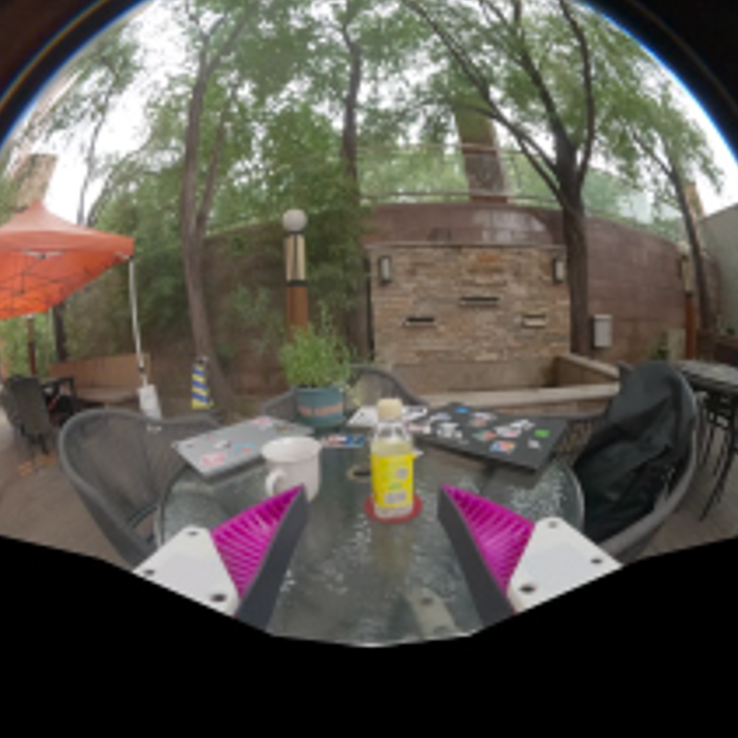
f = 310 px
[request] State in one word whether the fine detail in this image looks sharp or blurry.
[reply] Blurry
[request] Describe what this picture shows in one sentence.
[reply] A gripper with two magenta-lined fingers reaches over a round glass patio table holding a white mug, a bottle with a yellow label and sticker-covered laptops, with chairs, a potted plant, trees and a stone wall behind it.
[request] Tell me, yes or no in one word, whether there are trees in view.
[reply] Yes
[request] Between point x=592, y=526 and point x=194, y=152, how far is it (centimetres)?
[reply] Going straight from point x=194, y=152 to point x=592, y=526 covers 431 cm.
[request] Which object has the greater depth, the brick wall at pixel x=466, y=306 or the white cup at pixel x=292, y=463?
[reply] Comparing the brick wall at pixel x=466, y=306 with the white cup at pixel x=292, y=463, the object at greater depth is the brick wall.
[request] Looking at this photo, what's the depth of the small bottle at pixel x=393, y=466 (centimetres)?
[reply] In camera coordinates, the small bottle at pixel x=393, y=466 has a depth of 38 cm.
